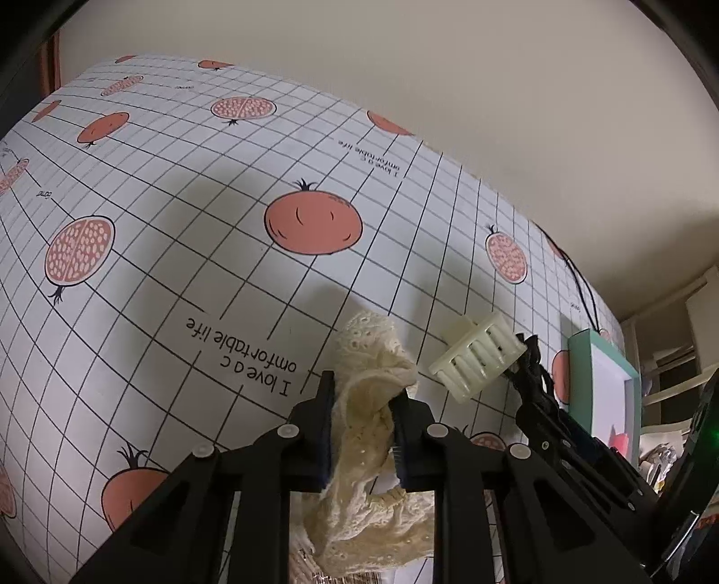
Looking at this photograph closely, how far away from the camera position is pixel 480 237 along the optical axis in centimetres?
25.0

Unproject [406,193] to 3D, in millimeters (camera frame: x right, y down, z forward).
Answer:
(43, -105, 234)

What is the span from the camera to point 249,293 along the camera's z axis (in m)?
0.151

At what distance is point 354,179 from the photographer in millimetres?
218

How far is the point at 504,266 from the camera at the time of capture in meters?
0.247

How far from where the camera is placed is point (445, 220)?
239mm

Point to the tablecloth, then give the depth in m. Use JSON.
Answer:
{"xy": [189, 171], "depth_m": 0.166}

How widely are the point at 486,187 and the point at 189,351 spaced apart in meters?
0.353

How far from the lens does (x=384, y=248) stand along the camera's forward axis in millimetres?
199

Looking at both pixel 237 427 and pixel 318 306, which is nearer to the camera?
pixel 237 427

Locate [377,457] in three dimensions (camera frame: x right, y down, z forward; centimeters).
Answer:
(0.7, 5.3, 9.0)

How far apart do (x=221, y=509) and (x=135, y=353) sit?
10.8cm

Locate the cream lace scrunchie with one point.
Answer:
(373, 431)

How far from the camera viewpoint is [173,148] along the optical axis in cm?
16.9

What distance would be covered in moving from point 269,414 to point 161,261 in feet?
0.368

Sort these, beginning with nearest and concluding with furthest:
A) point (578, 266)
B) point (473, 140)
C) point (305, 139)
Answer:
point (305, 139) → point (473, 140) → point (578, 266)

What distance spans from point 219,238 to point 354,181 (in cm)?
12.2

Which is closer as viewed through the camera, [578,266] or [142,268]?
[142,268]

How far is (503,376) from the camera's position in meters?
0.193
